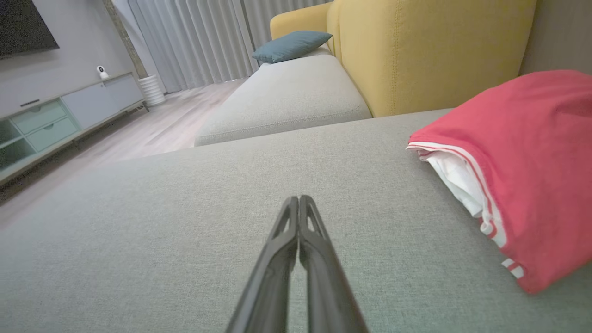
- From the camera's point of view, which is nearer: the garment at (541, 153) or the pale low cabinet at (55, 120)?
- the garment
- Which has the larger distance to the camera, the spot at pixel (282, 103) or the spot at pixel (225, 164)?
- the spot at pixel (282, 103)
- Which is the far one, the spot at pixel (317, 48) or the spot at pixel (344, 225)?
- the spot at pixel (317, 48)
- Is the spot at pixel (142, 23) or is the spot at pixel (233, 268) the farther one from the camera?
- the spot at pixel (142, 23)
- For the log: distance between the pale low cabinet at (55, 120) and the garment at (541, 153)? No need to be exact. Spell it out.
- two hundred eighty-one centimetres
